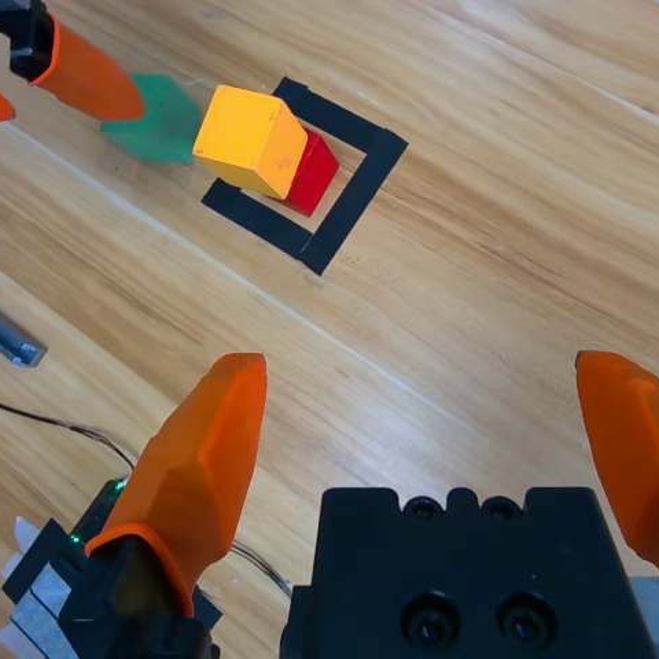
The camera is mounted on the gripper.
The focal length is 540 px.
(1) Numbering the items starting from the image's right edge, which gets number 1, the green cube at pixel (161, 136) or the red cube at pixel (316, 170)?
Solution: the red cube
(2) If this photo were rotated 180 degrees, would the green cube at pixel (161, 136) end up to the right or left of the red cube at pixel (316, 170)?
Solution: right
